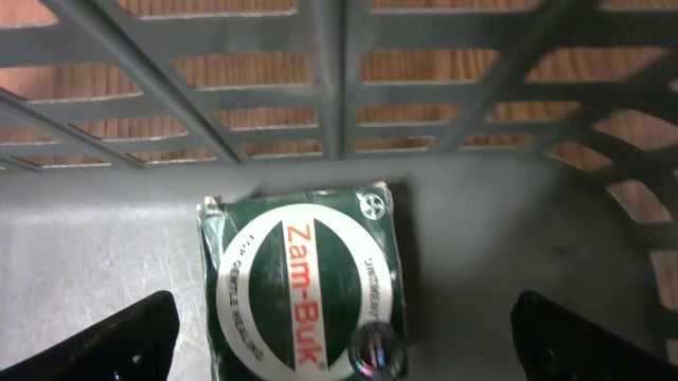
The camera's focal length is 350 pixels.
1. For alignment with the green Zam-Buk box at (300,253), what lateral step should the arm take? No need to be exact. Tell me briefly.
Roughly 1 cm left for the green Zam-Buk box at (300,253).
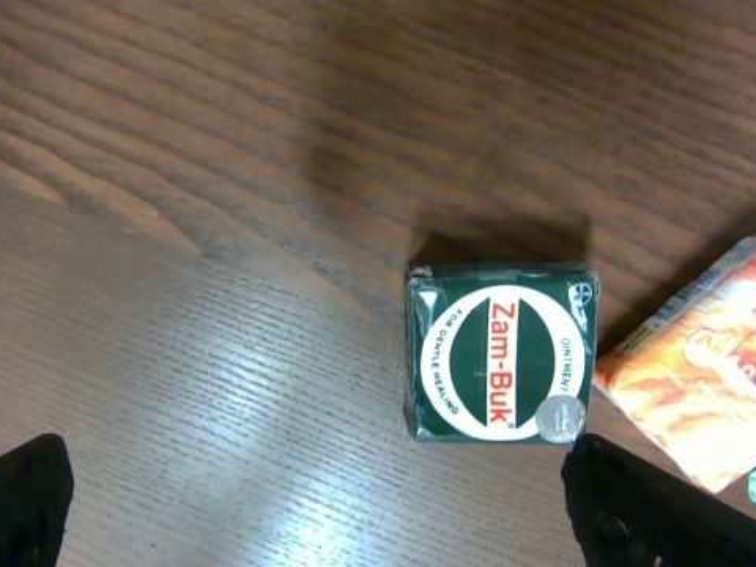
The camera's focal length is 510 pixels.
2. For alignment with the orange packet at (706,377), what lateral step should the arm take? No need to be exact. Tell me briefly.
Roughly 13 cm right for the orange packet at (706,377).
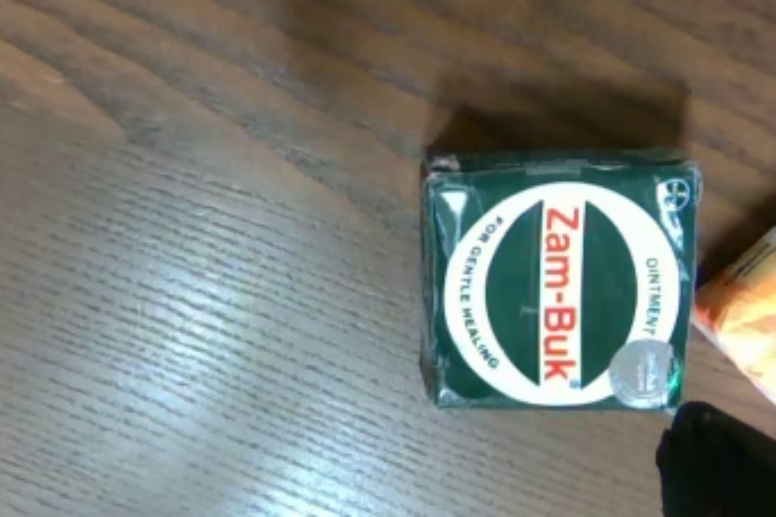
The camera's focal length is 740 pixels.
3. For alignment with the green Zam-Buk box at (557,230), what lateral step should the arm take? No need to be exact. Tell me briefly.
Roughly 6 cm right for the green Zam-Buk box at (557,230).
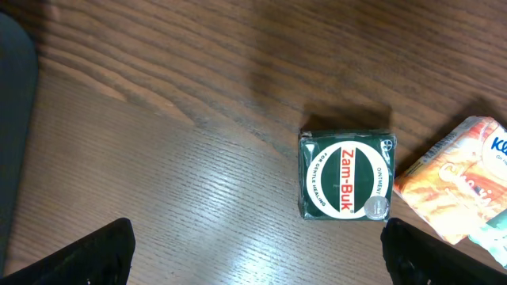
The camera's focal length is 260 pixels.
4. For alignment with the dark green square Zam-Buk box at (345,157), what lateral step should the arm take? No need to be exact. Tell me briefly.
Roughly 6 cm right for the dark green square Zam-Buk box at (345,157).
